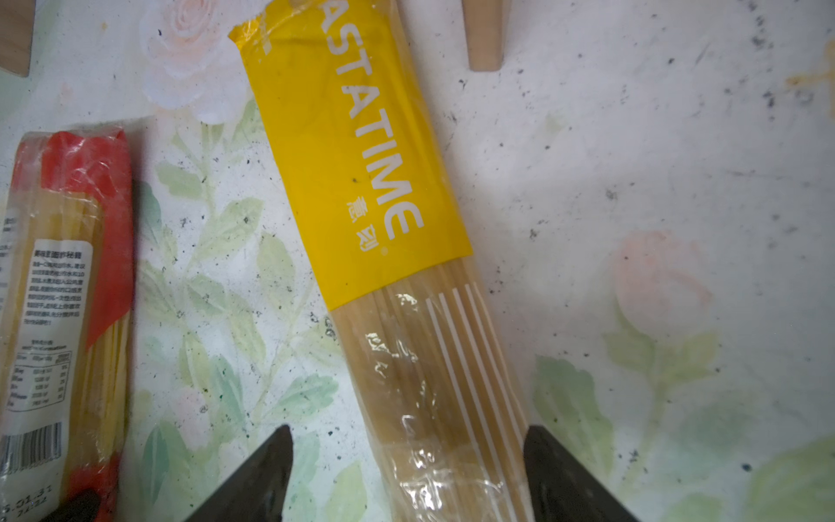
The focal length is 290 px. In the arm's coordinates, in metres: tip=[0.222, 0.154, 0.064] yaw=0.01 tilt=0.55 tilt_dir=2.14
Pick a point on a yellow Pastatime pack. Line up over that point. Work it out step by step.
Yellow Pastatime pack: pixel (326, 53)
Going straight down, the gripper lands at: (422, 413)
Error right in the image: about -0.047 m
Error up in the image: about 0.145 m
Image right, in the arm's axes = (cos(yaw), sin(yaw)) = (cos(0.01), sin(0.01)) = (1.000, 0.010)
Image up, in the arm's axes = (-sin(yaw), cos(yaw)) = (-0.010, 1.000)
Move = error right * image right + error up * image up = -0.047 * (1.000, 0.010) + 0.145 * (-0.010, 1.000) = (-0.048, 0.145) m
New position = tip + move = (0.222, 0.154) + (-0.048, 0.145) = (0.174, 0.299) m
Length of the move = sqrt((-0.048)^2 + 0.145^2) = 0.153 m
Already lined up (within 0.02 m)? 0.153 >= 0.02, so no
